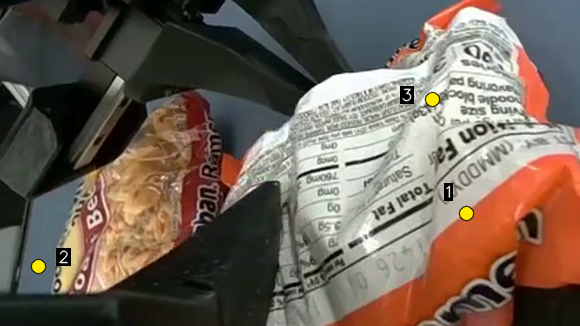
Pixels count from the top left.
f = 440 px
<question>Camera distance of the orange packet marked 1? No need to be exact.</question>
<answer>I'd say 7 cm.</answer>
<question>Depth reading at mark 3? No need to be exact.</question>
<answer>I'd estimate 8 cm.</answer>
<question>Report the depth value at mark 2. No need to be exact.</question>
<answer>Estimated at 35 cm.</answer>
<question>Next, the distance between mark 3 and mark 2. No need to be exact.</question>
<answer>35 cm</answer>
